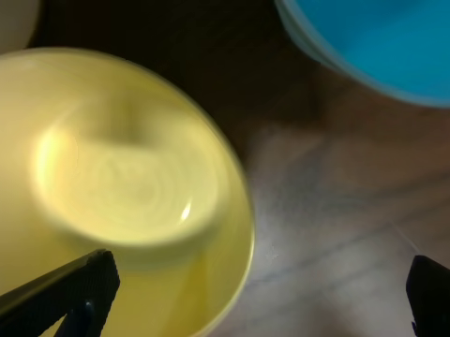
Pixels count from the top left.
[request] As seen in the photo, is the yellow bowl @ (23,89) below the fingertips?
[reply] no
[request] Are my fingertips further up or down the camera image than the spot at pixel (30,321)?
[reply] up
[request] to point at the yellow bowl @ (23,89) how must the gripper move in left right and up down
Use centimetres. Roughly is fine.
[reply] left 8 centimeters / up 5 centimeters
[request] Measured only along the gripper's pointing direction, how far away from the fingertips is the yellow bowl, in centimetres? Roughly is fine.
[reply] about 3 centimeters
